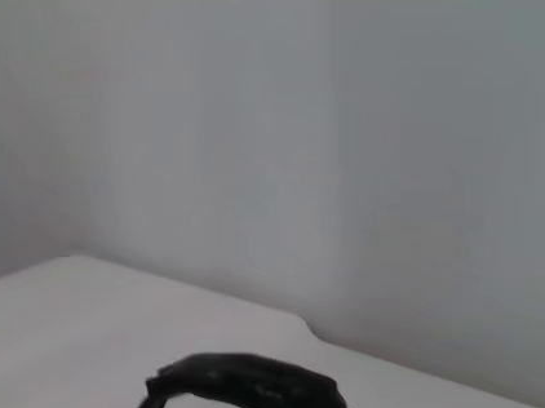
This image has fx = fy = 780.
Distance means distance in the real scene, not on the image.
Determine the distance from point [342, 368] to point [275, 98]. Approximately 0.204 m.
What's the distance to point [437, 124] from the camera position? Approximately 0.492 m.
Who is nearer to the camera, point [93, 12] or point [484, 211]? Point [484, 211].
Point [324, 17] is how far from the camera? Approximately 0.531 m.
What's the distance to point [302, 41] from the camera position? Approximately 0.551 m.
